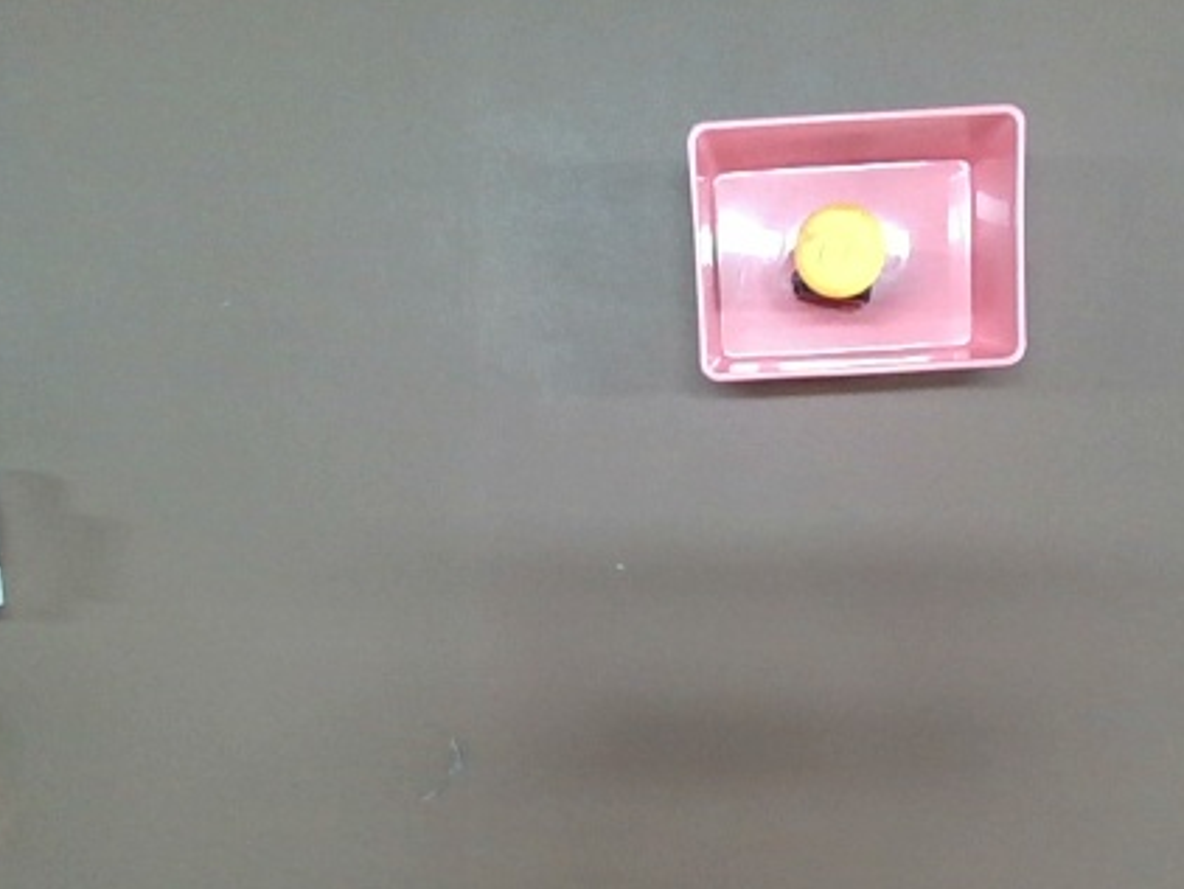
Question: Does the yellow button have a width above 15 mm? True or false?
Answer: True

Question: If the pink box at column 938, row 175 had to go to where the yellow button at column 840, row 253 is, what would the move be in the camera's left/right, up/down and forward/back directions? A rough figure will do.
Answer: 55 mm to the left; 61 mm down; 69 mm back

